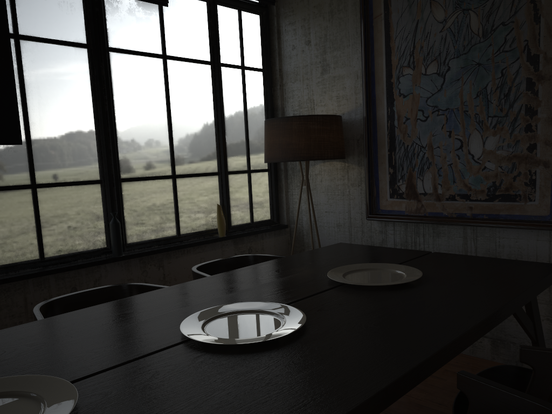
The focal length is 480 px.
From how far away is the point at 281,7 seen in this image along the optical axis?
4925mm

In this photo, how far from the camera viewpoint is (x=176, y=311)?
2267 millimetres

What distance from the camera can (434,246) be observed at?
4.07m

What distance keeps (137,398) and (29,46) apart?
295 cm

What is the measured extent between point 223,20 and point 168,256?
7.63 ft

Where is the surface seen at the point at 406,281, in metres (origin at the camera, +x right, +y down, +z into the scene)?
(0.68, 0.31, 2.51)

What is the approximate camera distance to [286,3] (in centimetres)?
487

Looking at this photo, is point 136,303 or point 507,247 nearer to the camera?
point 136,303

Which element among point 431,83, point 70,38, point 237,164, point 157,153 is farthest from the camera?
point 237,164

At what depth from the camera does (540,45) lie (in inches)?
129

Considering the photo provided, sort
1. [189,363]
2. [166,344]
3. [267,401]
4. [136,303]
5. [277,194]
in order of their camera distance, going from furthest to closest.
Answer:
1. [277,194]
2. [136,303]
3. [166,344]
4. [189,363]
5. [267,401]

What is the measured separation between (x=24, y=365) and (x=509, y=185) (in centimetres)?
329

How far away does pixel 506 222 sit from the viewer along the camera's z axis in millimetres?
3503

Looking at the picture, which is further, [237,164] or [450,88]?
[237,164]

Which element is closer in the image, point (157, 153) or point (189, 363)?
point (189, 363)

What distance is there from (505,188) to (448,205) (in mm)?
460

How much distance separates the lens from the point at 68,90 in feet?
11.7

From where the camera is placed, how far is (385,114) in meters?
4.18

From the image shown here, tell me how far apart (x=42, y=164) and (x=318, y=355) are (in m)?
2.73

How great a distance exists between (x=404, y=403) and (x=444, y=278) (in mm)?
1138

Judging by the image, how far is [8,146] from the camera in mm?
3306

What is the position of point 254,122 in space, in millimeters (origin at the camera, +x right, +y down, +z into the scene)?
(-225, -1036, 4934)

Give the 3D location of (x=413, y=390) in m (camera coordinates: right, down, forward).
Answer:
(0.99, 1.21, 3.43)
